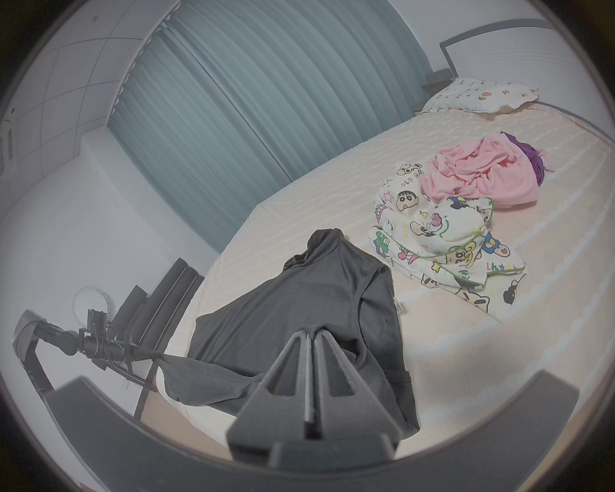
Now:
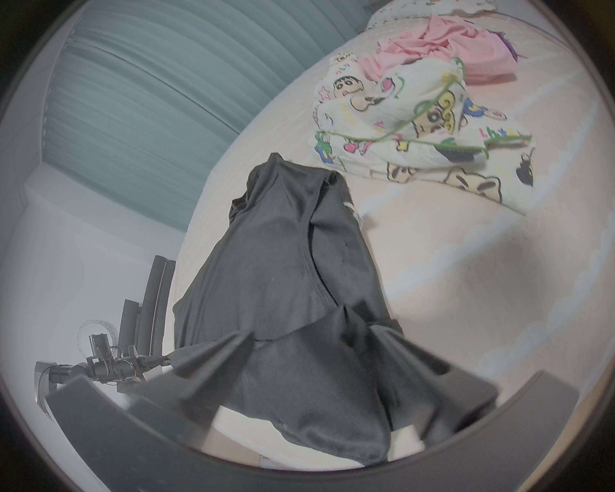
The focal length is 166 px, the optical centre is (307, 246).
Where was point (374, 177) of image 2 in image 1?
[412, 278]
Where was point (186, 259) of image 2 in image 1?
[219, 278]
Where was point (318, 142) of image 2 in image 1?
[377, 238]
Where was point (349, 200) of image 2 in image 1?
[391, 289]
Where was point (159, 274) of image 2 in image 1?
[176, 276]
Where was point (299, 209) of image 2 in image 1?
[354, 285]
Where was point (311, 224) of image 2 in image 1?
[362, 298]
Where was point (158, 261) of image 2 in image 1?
[179, 264]
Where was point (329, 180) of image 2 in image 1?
[380, 270]
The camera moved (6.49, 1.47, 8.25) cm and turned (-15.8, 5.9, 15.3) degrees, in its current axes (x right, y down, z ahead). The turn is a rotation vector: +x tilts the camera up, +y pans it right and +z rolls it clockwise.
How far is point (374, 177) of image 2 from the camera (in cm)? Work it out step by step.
Same point in image 1: (412, 278)
Lens distortion: too large to triangulate
Depth ≈ 15.6 cm
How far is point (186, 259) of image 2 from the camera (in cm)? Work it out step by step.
Same point in image 1: (219, 278)
Lens distortion: too large to triangulate
Depth ≈ 60.5 cm
